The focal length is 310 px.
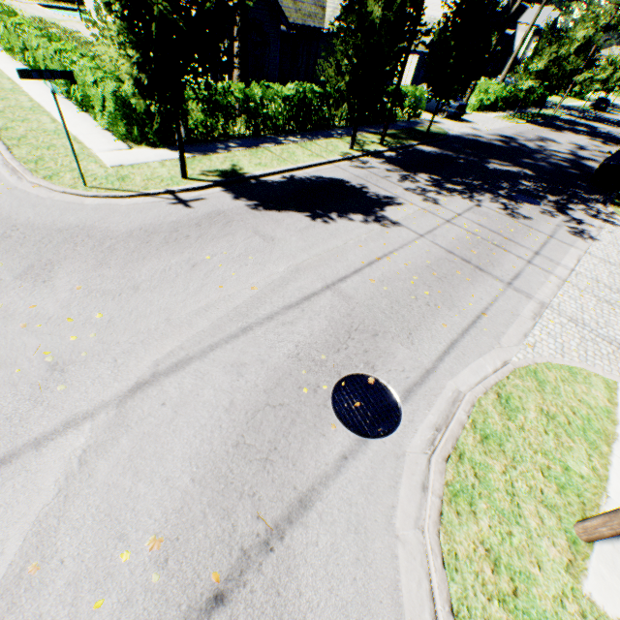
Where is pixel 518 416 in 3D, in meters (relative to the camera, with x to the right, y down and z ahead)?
(3.43, 1.74, 5.10)

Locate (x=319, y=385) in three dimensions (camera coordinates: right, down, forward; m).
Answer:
(0.15, 1.22, 5.03)

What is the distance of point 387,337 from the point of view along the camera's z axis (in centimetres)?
607

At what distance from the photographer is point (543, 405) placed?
5.34 metres

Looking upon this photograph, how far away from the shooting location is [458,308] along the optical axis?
7043 millimetres

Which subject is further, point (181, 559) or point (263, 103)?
point (263, 103)

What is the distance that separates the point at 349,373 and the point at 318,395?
2.40ft

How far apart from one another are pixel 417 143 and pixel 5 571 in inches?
781

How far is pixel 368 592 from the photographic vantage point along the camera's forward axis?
3293 mm

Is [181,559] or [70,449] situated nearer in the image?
[181,559]

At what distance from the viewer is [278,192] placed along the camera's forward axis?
393 inches

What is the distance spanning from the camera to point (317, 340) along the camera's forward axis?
5723 mm

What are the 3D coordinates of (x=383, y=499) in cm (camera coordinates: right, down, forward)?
(93, 242, 396)

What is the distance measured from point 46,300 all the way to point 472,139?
916 inches

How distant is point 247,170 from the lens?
10.5 meters

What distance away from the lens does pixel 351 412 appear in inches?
188

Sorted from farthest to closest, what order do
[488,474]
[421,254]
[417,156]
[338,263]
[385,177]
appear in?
[417,156] → [385,177] → [421,254] → [338,263] → [488,474]

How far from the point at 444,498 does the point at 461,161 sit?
1670 centimetres

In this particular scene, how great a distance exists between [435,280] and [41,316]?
8053 mm

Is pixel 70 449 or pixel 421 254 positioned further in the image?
pixel 421 254

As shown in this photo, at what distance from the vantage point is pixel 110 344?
196 inches

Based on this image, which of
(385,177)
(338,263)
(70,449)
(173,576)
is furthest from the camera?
(385,177)

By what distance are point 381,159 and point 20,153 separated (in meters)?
12.9
